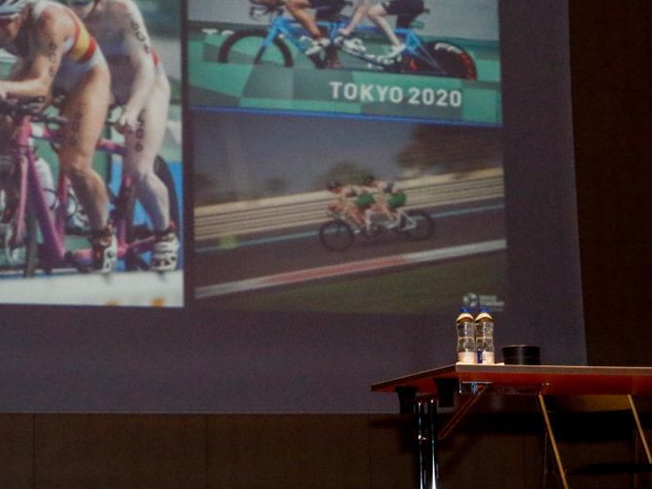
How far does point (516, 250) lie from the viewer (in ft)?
17.4

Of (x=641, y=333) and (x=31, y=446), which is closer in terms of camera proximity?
(x=31, y=446)

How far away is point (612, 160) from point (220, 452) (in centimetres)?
219

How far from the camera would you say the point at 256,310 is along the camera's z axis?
4850mm

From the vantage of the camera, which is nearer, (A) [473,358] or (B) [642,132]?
(A) [473,358]

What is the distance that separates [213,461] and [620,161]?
227 cm

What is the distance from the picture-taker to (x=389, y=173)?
5.09 meters

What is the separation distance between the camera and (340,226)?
500 cm

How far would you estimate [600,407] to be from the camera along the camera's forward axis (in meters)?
4.29

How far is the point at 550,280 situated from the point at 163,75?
6.17 ft

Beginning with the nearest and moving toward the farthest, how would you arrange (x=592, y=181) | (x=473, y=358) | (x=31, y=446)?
(x=473, y=358) < (x=31, y=446) < (x=592, y=181)

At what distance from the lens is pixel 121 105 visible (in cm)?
471

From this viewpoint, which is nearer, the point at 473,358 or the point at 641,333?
the point at 473,358

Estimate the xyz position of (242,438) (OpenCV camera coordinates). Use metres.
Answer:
(-0.33, 0.77, 4.89)

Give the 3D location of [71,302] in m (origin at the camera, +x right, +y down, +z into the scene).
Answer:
(-0.95, 0.22, 4.57)

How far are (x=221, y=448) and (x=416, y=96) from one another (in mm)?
1651

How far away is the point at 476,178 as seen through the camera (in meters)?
5.24

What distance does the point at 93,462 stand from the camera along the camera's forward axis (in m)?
4.65

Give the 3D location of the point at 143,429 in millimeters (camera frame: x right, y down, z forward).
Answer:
(-702, 713, 4733)

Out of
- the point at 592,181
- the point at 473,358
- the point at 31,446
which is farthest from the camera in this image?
the point at 592,181

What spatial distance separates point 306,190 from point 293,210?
104mm

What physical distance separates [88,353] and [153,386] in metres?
0.28

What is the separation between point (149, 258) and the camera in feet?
15.4
